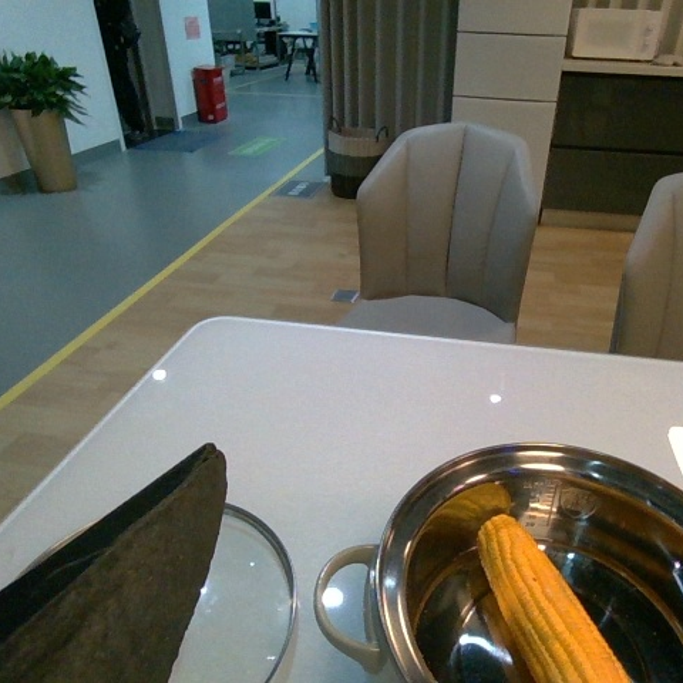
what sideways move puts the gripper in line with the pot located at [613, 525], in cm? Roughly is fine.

Looks like 14 centimetres to the right.

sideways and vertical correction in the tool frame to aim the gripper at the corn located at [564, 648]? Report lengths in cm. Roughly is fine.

Shift 8 centimetres to the right and 25 centimetres down.

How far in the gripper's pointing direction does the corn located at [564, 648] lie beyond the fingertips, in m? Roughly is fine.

0.12 metres from the fingertips.

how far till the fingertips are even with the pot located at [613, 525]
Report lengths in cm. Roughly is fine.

The pot located at [613, 525]: 21 centimetres.

